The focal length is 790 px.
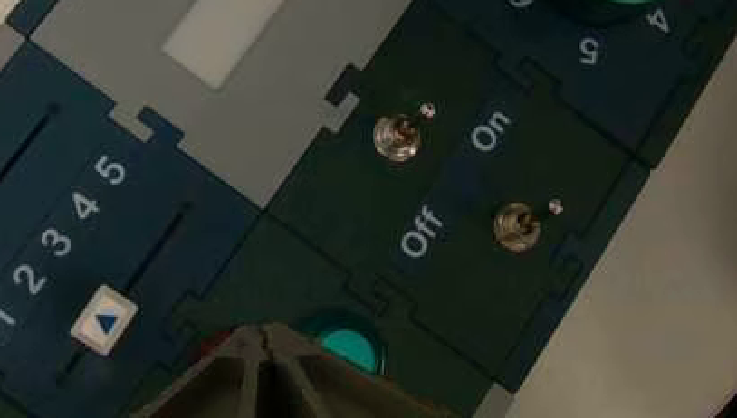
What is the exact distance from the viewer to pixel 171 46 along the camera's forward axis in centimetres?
26.3

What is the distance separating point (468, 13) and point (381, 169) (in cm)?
6.8

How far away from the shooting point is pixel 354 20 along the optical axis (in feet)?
0.934

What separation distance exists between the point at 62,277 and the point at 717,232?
239 mm

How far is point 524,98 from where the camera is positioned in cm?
30.0

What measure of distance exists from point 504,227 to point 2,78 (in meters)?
0.180

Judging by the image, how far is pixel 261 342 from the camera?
4.95 inches

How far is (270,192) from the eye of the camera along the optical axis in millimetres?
267

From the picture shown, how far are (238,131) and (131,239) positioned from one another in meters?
0.052

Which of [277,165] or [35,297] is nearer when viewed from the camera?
[35,297]

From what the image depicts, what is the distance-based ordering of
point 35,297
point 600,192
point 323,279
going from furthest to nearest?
point 600,192 → point 323,279 → point 35,297

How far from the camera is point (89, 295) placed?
243 mm

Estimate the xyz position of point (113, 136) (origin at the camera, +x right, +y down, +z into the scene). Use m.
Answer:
(-0.085, -0.024, 0.252)

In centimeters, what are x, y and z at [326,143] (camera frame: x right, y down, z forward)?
(-1.5, -2.3, 27.5)

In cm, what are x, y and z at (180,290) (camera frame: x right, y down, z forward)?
(-6.2, 2.7, 25.2)

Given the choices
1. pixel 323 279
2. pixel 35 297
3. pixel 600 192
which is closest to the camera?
pixel 35 297

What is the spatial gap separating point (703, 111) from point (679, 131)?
0.013 meters

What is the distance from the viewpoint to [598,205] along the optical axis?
304 mm

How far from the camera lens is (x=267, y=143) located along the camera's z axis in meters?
0.269

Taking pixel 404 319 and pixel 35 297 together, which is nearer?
pixel 35 297

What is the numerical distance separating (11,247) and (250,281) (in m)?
0.079

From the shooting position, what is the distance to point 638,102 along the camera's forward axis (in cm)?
31.4

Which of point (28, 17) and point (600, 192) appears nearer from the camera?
point (28, 17)
